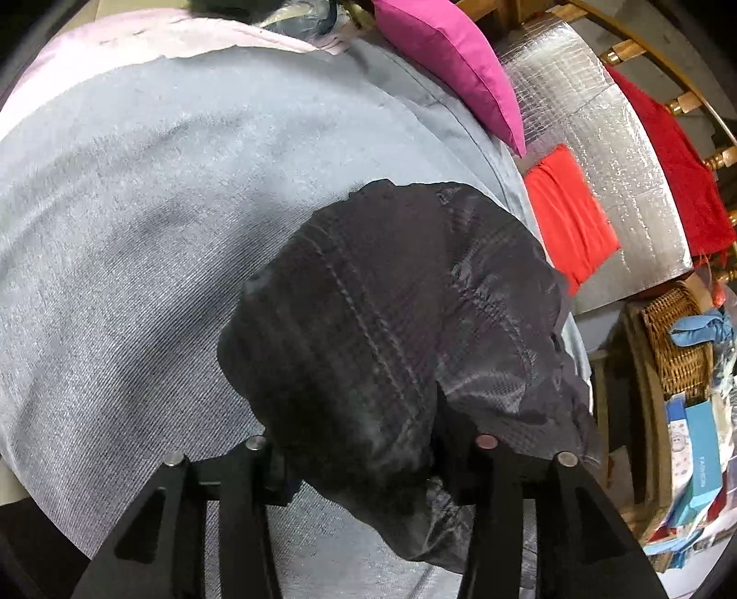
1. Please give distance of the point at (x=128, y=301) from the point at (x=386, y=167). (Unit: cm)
23.3 cm
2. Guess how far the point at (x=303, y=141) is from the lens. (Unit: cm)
17.3 cm
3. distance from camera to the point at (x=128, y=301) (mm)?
81 mm
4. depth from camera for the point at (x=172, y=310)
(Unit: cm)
9.2 cm
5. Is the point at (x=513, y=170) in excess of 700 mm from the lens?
Nope
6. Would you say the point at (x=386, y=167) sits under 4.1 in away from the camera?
Nope
